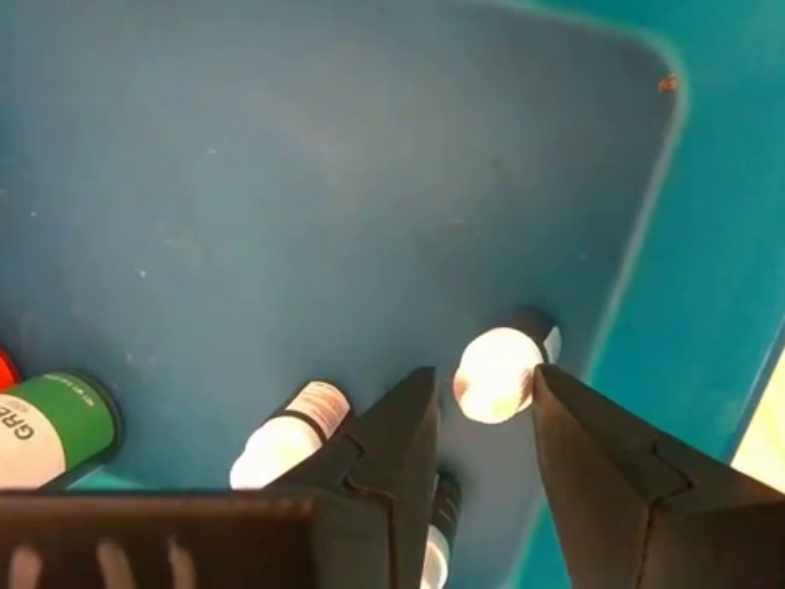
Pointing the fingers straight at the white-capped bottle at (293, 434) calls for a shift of 1.8 inches left and 0.7 inches down.
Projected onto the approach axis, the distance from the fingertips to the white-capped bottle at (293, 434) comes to 0.4 inches.
